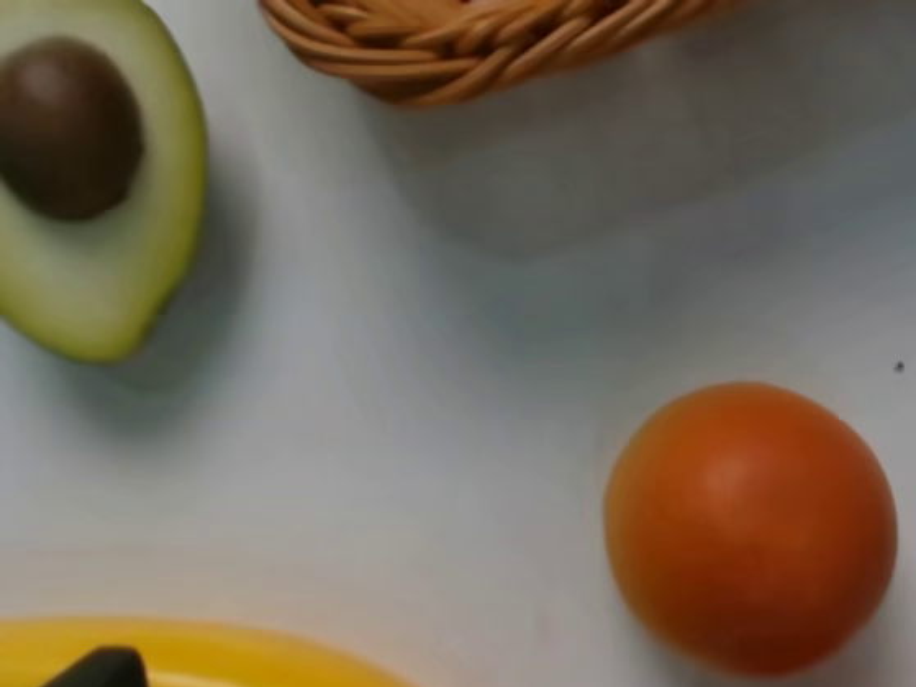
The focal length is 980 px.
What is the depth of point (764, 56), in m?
0.257
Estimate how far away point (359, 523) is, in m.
0.260
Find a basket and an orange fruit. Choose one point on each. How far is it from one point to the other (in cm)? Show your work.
Basket: pixel (417, 53), depth ≈ 19.5 cm
Orange fruit: pixel (751, 512), depth ≈ 20.0 cm
Difference across the image ≈ 11.3 cm
Depth difference = 20.0 - 19.5 = 0.5 cm
Total distance = √(difference across the image² + depth difference²) = √(11.3² + 0.5²) = 11.3 cm
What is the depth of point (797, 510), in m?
0.201
